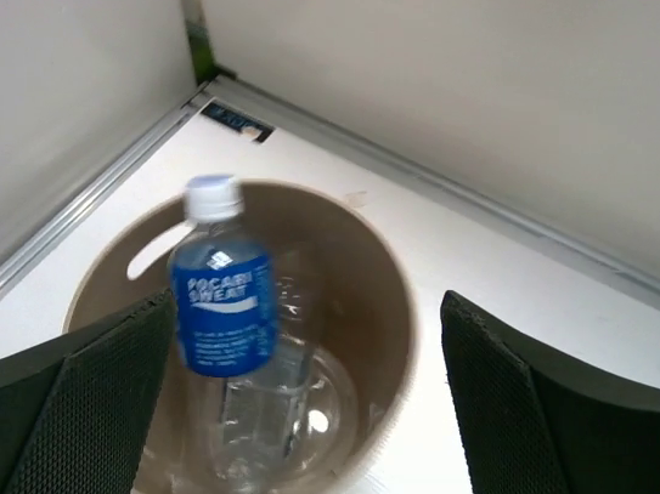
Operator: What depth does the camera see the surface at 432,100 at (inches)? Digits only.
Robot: 21
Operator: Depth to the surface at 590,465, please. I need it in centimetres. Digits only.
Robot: 6
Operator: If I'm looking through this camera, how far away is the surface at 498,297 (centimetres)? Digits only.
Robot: 54
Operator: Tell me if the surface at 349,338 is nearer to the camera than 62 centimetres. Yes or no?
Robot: yes
